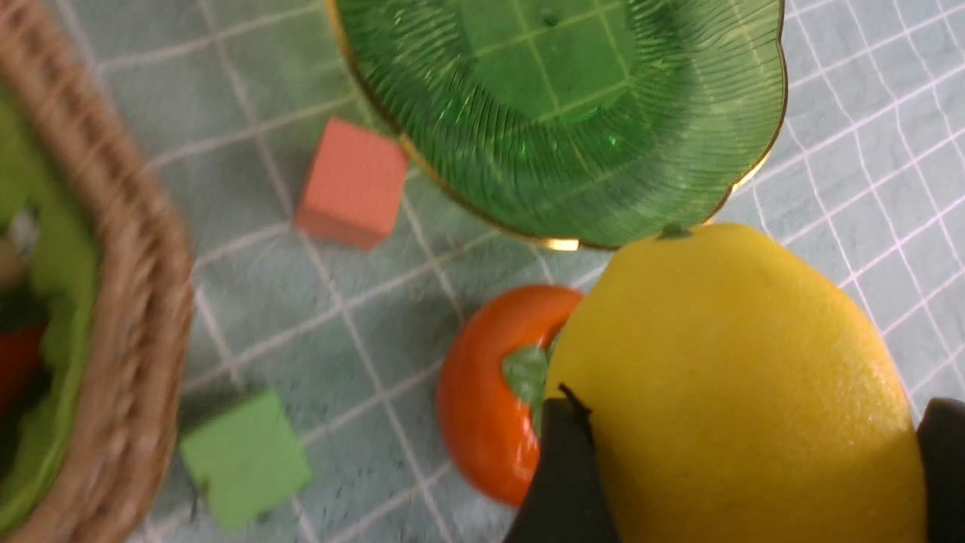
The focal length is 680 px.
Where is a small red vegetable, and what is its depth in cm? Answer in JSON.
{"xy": [484, 415], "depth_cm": 26.0}
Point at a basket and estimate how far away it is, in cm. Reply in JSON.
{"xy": [92, 510], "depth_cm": 14.8}
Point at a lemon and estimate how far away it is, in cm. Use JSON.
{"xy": [721, 359], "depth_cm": 10.2}
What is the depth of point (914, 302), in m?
0.443
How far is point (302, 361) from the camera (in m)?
0.286
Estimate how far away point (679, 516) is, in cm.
9.9
